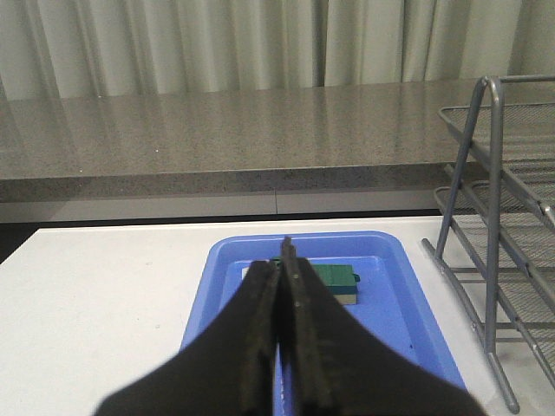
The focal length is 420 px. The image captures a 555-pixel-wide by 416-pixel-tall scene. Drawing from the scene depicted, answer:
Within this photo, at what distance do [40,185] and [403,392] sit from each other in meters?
0.779

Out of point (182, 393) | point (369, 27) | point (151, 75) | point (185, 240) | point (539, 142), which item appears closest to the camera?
point (182, 393)

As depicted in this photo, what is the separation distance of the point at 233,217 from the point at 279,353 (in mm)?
642

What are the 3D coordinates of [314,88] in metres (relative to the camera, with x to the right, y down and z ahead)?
(0.107, -0.296, 1.258)

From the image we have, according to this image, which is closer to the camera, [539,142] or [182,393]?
[182,393]

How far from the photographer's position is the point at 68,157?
31.57 inches

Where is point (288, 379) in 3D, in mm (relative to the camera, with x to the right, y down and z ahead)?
(2, 41, 93)

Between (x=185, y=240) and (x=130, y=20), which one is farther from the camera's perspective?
(x=130, y=20)

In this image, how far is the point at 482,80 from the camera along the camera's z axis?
0.406 meters

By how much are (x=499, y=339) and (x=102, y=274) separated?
51.7 centimetres

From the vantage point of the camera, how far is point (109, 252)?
2.194ft

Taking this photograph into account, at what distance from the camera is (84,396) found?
0.428 meters

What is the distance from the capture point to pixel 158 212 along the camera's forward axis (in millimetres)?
740

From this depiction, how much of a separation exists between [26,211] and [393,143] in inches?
25.96

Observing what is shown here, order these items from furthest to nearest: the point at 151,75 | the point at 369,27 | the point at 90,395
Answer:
the point at 151,75
the point at 369,27
the point at 90,395

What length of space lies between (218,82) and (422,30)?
605 mm

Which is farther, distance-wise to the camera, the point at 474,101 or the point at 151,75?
the point at 151,75

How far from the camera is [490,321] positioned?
1.367 feet

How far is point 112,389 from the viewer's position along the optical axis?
0.433 m

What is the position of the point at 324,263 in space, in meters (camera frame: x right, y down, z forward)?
(0.066, 0.105, 0.600)

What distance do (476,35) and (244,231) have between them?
98.1 centimetres

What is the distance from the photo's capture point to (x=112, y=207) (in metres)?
0.736

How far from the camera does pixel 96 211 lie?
74.3 cm
